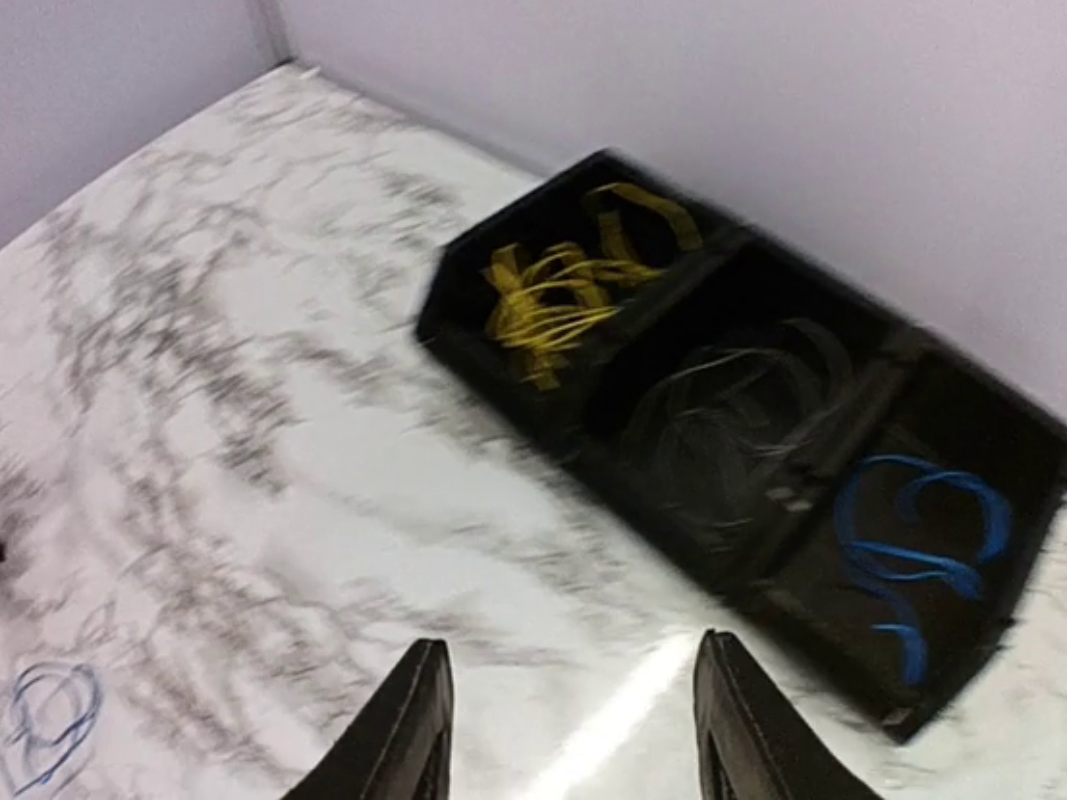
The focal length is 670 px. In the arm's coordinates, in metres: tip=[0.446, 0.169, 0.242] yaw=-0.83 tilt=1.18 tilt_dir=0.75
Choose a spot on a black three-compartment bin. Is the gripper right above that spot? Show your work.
Black three-compartment bin: at (861, 515)
Going straight down, the gripper lands at: (585, 772)
Error right in the image ≈ 0.159 m
Error up in the image ≈ 0.127 m
Image right, in the arm's axes = (cos(yaw), sin(yaw)) = (cos(-0.83), sin(-0.83)) = (0.675, -0.738)
Image up, in the arm's axes = (-sin(yaw), cos(yaw)) = (0.738, 0.675)
Move = error right × image right + error up × image up = 0.159 × (0.675, -0.738) + 0.127 × (0.738, 0.675) = (0.201, -0.032) m
Target = tip + move = (0.446, 0.169) + (0.201, -0.032) = (0.647, 0.137) m
Length of the move = √(0.201² + (-0.032)²) = 0.204 m
Lined up (within 0.02 m)? 0.204 ≥ 0.02, so no
